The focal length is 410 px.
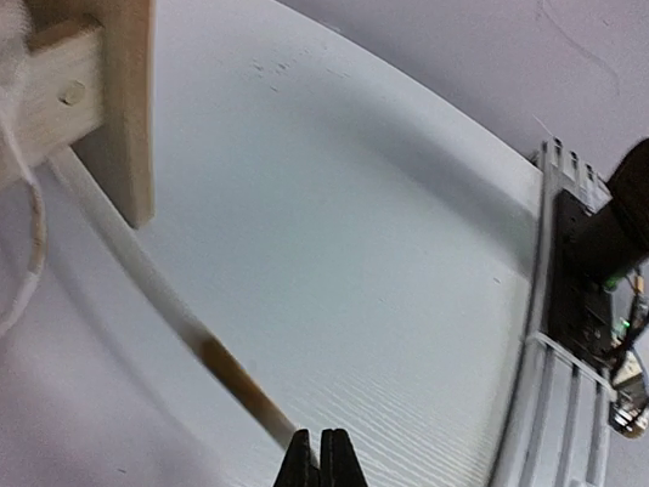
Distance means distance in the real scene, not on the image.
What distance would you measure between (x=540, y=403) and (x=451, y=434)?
7.1 cm

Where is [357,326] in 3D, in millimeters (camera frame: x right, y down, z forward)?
(19, 47, 231)

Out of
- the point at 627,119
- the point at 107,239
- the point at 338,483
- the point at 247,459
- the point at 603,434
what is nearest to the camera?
the point at 338,483

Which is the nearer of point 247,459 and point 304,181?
point 247,459

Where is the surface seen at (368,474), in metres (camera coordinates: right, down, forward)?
(0.022, 0.114, 0.182)

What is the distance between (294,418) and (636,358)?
1.047 feet

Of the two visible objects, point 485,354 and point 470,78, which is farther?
point 470,78

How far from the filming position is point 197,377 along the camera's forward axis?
0.18 m

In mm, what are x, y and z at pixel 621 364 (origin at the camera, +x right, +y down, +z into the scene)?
(245, 102, 272)

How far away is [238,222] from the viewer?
240 millimetres

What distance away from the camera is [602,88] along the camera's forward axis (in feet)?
1.24

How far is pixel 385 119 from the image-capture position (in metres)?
0.37

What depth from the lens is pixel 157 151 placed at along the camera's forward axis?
0.816ft

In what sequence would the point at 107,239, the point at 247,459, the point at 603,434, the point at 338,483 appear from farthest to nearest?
the point at 603,434 → the point at 107,239 → the point at 247,459 → the point at 338,483

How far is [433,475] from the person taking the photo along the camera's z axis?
0.19 meters

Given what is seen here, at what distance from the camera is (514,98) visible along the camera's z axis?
17.14 inches

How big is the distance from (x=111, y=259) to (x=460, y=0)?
0.43 m

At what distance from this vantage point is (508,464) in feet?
0.66

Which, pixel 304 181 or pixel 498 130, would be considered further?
pixel 498 130

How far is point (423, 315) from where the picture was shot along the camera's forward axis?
0.25 meters

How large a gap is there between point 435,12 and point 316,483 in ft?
1.57

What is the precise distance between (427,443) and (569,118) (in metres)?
0.41

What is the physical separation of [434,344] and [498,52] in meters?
0.35
